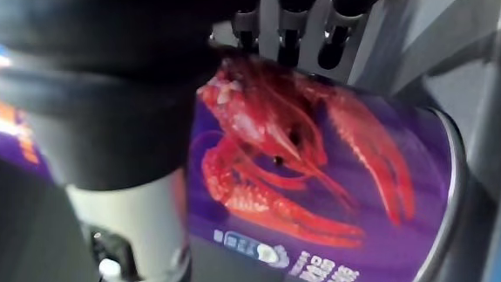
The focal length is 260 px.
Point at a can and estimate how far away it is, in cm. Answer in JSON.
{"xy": [329, 182], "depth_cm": 8.1}
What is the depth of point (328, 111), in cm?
8.6
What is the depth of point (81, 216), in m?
0.064
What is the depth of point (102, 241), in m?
0.065
